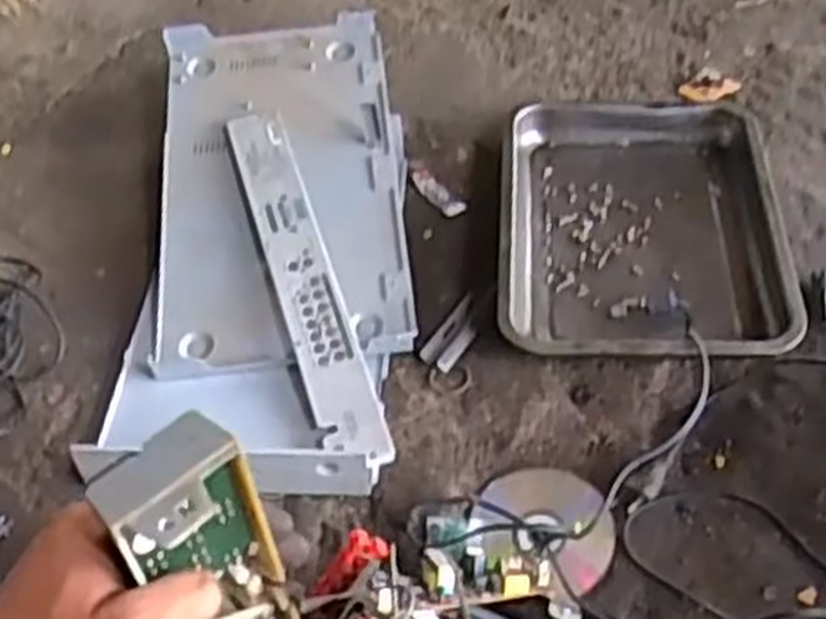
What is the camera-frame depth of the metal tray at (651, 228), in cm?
100.3
